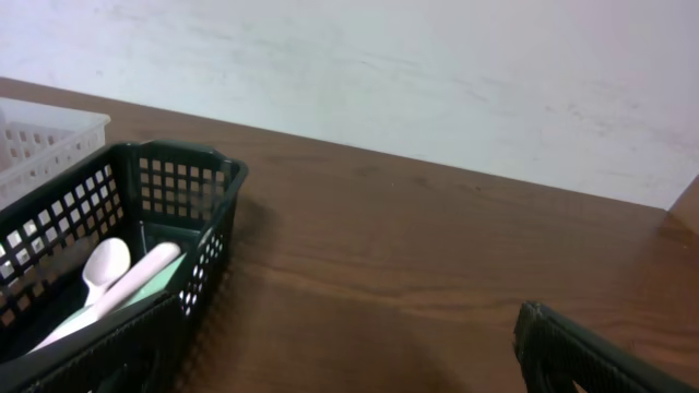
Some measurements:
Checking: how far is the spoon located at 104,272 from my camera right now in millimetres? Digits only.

287

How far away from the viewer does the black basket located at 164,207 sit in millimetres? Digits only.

348

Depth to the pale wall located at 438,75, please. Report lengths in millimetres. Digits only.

543

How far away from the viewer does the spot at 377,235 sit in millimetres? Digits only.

416

